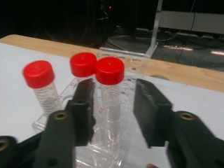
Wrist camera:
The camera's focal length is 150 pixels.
The nearer to the camera, of pixel 191,14 and the red-capped tube at 110,88, is the red-capped tube at 110,88.
The z-distance from the camera to pixel 25,22 is 130 centimetres.
Relative to the camera, pixel 213,54 sits at a depth of 155 centimetres.
Relative to the camera, pixel 173,8 sits at a depth of 165 centimetres.
Measured from the camera, the closer of pixel 181,90 and pixel 147,14 is pixel 181,90.
